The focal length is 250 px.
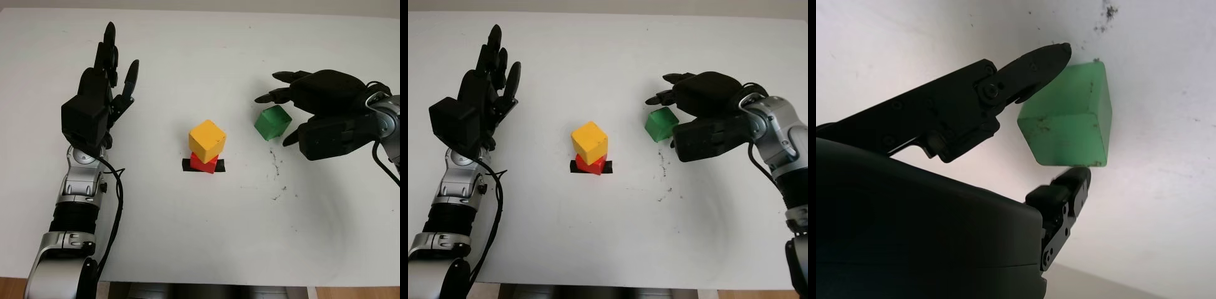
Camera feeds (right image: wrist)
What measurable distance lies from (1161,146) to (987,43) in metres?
0.160

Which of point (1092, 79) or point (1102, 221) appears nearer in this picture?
point (1092, 79)

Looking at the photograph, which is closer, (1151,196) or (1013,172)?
(1151,196)

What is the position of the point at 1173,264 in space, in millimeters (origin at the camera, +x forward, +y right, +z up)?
(407, 255, -193)

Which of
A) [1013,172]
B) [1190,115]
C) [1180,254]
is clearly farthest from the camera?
[1180,254]

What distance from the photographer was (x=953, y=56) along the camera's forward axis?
190mm

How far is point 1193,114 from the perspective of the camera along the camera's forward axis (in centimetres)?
16.9

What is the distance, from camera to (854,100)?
0.925 feet

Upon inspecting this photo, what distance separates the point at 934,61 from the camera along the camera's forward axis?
0.199 m

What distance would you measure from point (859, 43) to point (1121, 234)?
39.8 centimetres

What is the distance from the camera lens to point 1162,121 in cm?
18.2

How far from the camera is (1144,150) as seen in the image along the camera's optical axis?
21.1 cm

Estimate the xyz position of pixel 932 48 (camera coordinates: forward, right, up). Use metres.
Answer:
(0.190, -0.068, 0.079)

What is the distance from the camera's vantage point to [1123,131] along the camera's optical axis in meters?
0.201

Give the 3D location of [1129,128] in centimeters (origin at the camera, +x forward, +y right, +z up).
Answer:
(19.6, 8.6, 1.8)

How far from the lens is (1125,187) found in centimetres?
26.5

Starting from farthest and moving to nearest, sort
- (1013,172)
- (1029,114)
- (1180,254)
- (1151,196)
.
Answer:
1. (1180,254)
2. (1013,172)
3. (1151,196)
4. (1029,114)

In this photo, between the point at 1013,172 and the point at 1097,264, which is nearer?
the point at 1013,172

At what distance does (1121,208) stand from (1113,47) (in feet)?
0.722

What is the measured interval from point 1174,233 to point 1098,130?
26.6 centimetres

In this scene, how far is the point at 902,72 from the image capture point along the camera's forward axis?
0.221 meters

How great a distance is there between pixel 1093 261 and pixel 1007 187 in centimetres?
31.9

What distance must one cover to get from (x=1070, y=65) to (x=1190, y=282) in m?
0.504
